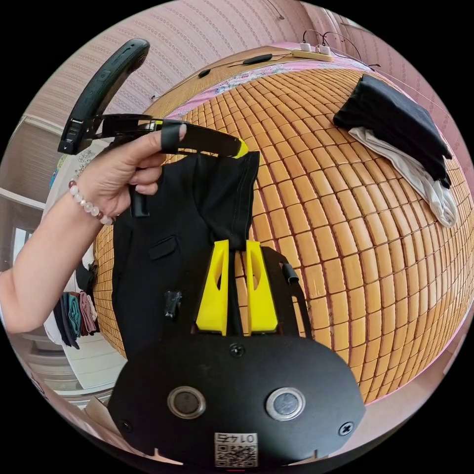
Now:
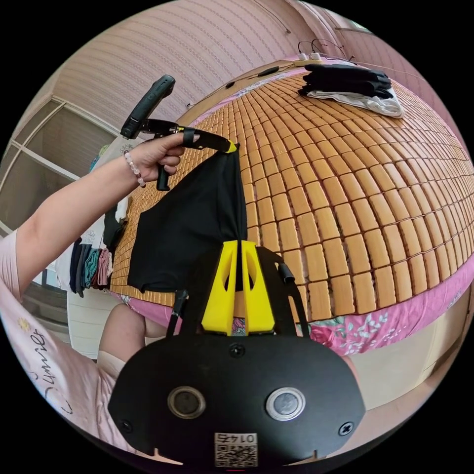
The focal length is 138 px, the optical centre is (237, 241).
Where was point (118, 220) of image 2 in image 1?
[87, 267]
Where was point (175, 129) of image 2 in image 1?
moved
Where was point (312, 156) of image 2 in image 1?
[354, 313]
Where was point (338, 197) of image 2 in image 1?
[356, 362]
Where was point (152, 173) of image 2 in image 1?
moved
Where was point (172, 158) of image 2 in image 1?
moved
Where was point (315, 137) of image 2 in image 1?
[367, 270]
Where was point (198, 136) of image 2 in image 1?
moved
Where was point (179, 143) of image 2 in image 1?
moved
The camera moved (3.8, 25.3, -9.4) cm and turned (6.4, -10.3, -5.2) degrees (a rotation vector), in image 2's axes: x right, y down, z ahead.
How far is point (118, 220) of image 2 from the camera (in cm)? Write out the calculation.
Match in image 1: (87, 267)
Lens distortion: too large to triangulate
Depth ≈ 65.6 cm
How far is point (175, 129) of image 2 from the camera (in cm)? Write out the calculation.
Match in image 1: it moved, so can't triangulate
Depth ≈ 18.1 cm
